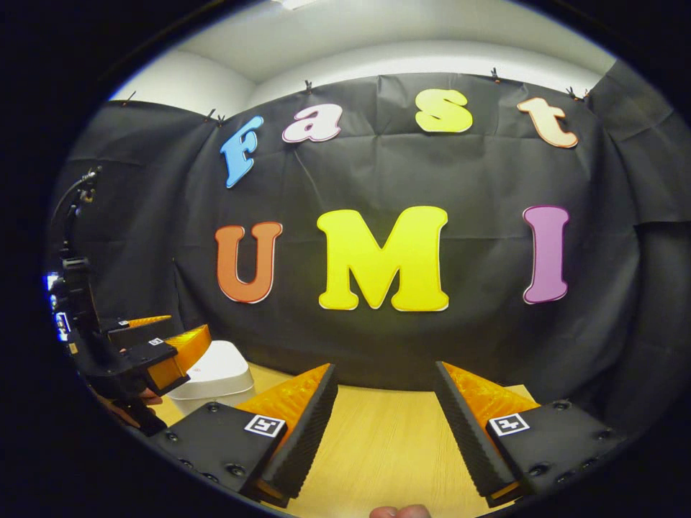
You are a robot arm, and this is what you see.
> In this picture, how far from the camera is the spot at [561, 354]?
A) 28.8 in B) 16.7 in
B)
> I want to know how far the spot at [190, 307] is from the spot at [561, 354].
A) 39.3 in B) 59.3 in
B)
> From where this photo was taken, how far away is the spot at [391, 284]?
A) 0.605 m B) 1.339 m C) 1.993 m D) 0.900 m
A)
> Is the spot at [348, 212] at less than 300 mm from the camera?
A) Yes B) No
B)
